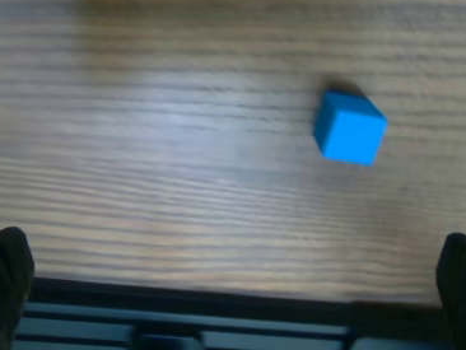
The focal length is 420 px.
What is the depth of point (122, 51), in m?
0.202
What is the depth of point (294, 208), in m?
0.245
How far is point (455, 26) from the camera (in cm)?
20.6
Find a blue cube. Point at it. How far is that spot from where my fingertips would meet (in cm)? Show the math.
Where the fingertips would meet: at (233, 253), depth ≈ 9.9 cm
Blue cube: at (352, 122), depth ≈ 19.6 cm
Forward = object depth - fingertip depth = 19.6 - 9.9 = 9.7 cm
Right of the fingertips ≈ 5.6 cm
Down from the fingertips ≈ -3.2 cm
Straight-line distance = √(forward² + right² + down²) = √(9.7² + 5.6² + (-3.2)²) = 11.6 cm
